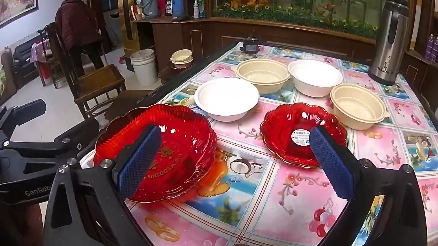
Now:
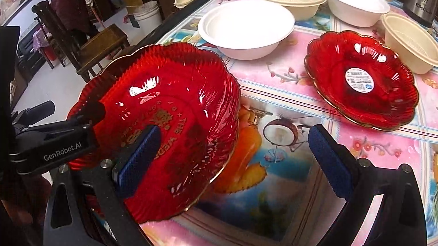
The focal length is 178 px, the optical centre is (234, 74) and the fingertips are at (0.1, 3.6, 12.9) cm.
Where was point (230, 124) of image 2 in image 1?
[210, 156]
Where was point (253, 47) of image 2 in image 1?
[229, 114]
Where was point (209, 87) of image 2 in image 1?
[199, 136]
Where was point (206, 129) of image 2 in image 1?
[195, 160]
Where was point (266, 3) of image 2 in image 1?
[242, 81]
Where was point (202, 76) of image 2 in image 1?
[195, 129]
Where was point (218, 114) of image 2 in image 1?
[203, 153]
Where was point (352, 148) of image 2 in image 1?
[286, 178]
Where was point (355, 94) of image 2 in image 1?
[296, 147]
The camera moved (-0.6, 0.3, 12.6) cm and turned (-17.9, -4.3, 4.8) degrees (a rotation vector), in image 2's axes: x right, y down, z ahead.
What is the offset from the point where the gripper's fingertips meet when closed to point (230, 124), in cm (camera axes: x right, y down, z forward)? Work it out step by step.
Match in image 1: (210, 156)
Lens distortion: too large to triangulate
Depth by eye ~ 14.1 cm
Right of the camera ~ -0.4 cm
Down from the camera ~ 4.1 cm
Offset = (right, down, depth) - fingertips = (-0.4, 4.1, 14.1) - (0.1, 3.6, 12.9) = (-0.5, 0.5, 1.2) cm
Between the fingers? maybe
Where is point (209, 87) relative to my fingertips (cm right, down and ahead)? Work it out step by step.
Match in image 1: (199, 136)
Lens distortion: small
Corrected for the turn = (199, 136) rotated by (17.9, 4.3, -4.8) degrees = (217, 80)
Shift in x = 217 - 209 = 8 px, too small to triangulate
Depth by eye ~ 19.1 cm
Right of the camera = (x - centre x) * depth / focal length = (209 - 234) * 19.1 / 178 = -2.7 cm
Down from the camera = (y - centre y) * depth / focal length = (87 - 74) * 19.1 / 178 = 1.4 cm
Offset = (right, down, depth) - fingertips = (-2.7, 1.4, 19.1) - (0.1, 3.6, 12.9) = (-2.8, -2.2, 6.2) cm
Between the fingers? no
